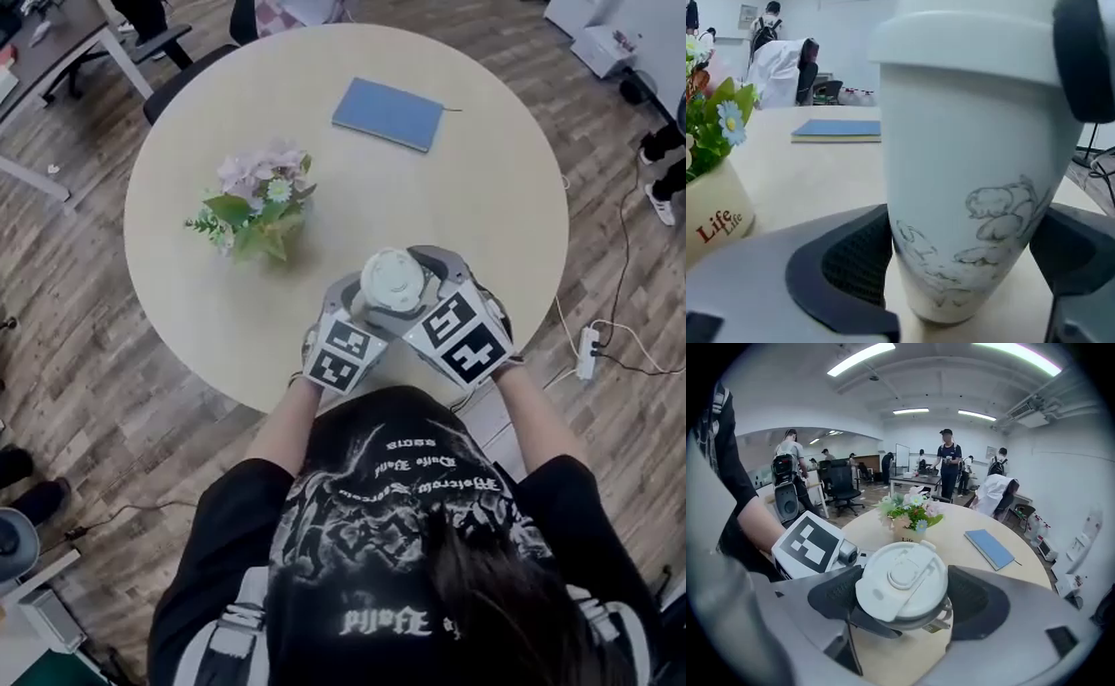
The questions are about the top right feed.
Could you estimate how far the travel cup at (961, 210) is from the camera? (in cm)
Roughly 4.3 cm
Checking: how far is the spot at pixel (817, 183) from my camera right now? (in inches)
Roughly 11.3 in
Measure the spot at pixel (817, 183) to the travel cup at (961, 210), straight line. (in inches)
Roughly 11.1 in
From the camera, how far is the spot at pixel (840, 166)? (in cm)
Roughly 33.0 cm
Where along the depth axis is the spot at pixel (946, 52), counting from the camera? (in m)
Roughly 0.027 m
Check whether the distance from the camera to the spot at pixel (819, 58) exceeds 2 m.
Yes
